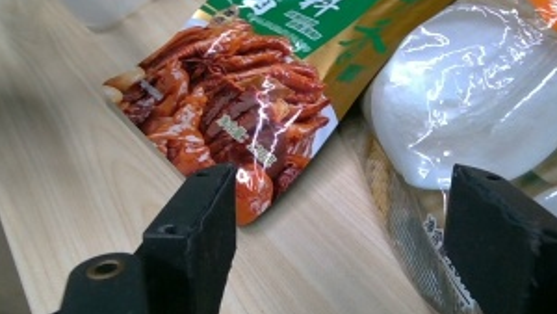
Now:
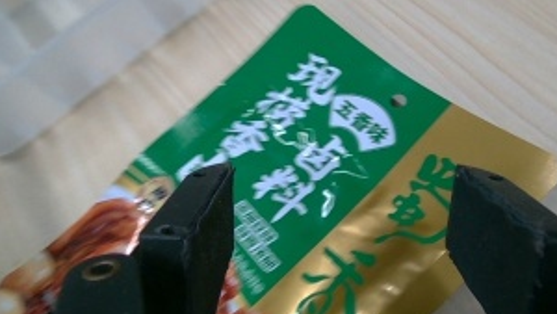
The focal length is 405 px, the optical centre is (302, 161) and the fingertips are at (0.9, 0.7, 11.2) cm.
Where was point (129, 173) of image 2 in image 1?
[205, 7]
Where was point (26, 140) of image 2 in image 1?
[118, 19]
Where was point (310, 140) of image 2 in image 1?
out of view
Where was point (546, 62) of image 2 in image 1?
out of view
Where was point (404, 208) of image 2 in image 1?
out of view
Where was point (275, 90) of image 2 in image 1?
out of view
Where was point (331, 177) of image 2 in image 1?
out of view
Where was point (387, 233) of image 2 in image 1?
[399, 6]
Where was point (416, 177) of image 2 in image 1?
out of view
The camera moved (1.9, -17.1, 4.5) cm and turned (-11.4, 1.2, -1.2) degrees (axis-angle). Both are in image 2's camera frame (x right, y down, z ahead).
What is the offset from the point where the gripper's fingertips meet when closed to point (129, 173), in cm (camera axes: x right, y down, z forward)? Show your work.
In image 1: (205, 7)
Lens distortion: small
With the camera's turn undone = (205, 7) rotated by (11.4, -1.2, 1.2) degrees = (190, -98)
Disparity in y = -98 − 173 = -271 px
Pixels from centre = -98 − 161 = -259 px
Depth = (focal length × move down − pixels from centre × move ahead) ÷ disparity = (405 × (-17.1) − (-259) × 4.5) ÷ (-271) = (-6925.5 − (-1165.5)) ÷ (-271) = -5760 ÷ (-271) = 21.3 cm
Right of the camera = (x − centre x) × depth ÷ focal length = (129 − 302) × 21.3 ÷ 405 = -9.1 cm
Down from the camera = (y − centre y) × depth ÷ focal length = (173 − 161) × 21.3 ÷ 405 = 0.6 cm
From the fingertips = (right, down, depth) − fingertips = (-9.1, 0.6, 21.3) − (0.9, 0.7, 11.2) = (-10.0, -0.1, 10.1) cm
Between the fingers? no
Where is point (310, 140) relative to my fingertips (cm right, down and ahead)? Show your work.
In image 1: out of view, so can't triangulate
Depth ≈ 20.7 cm
Right of the camera = (x − centre x) × depth ÷ focal length = (310 − 302) × 20.7 ÷ 405 = 0.4 cm
Down from the camera = (y − centre y) × depth ÷ focal length = (140 − 161) × 20.7 ÷ 405 = -1.1 cm
From the fingertips = (right, down, depth) − fingertips = (0.4, -1.1, 20.7) − (0.9, 0.7, 11.2) = (-0.5, -1.8, 9.5) cm
Between the fingers? no
